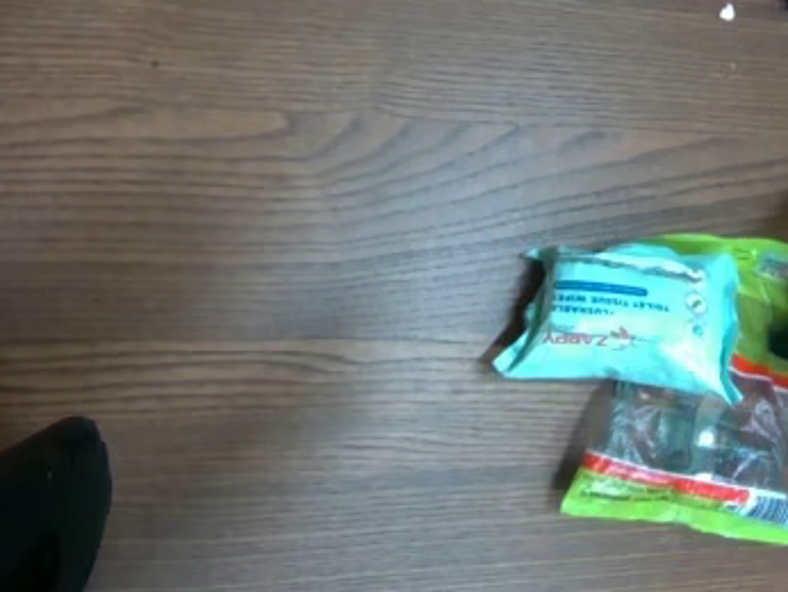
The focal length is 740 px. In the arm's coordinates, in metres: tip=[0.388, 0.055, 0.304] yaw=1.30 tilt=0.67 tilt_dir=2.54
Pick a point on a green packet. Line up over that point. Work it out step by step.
Green packet: pixel (688, 456)
Where the gripper would land: (337, 359)
Offset right in the picture ≈ 0.191 m
Offset up in the picture ≈ -0.052 m
Picture right, in the arm's axes = (cos(yaw), sin(yaw)) = (cos(1.30), sin(1.30)) = (0.267, 0.964)
Picture up, in the arm's axes = (-sin(yaw), cos(yaw)) = (-0.964, 0.267)
Move = offset right * picture right + offset up * picture up = 0.191 * (0.267, 0.964) + (-0.052) * (-0.964, 0.267) = (0.101, 0.170) m
Goal = tip + move = (0.388, 0.055) + (0.101, 0.170) = (0.489, 0.225) m
Distance to move = sqrt(0.101^2 + 0.170^2) = 0.198 m
Lined up to begin with (within 0.02 m)? 0.198 >= 0.02, so no
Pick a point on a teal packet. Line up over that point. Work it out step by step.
Teal packet: pixel (631, 310)
Where the gripper would land: (337, 359)
Offset right in the picture ≈ 0.148 m
Offset up in the picture ≈ 0.027 m
Picture right, in the arm's axes = (cos(yaw), sin(yaw)) = (cos(1.30), sin(1.30)) = (0.267, 0.964)
Picture up, in the arm's axes = (-sin(yaw), cos(yaw)) = (-0.964, 0.267)
Move = offset right * picture right + offset up * picture up = 0.148 * (0.267, 0.964) + 0.027 * (-0.964, 0.267) = (0.013, 0.150) m
Goal = tip + move = (0.388, 0.055) + (0.013, 0.150) = (0.401, 0.205) m
Distance to move = sqrt(0.013^2 + 0.150^2) = 0.151 m
Lined up to begin with (within 0.02 m)? 0.151 >= 0.02, so no
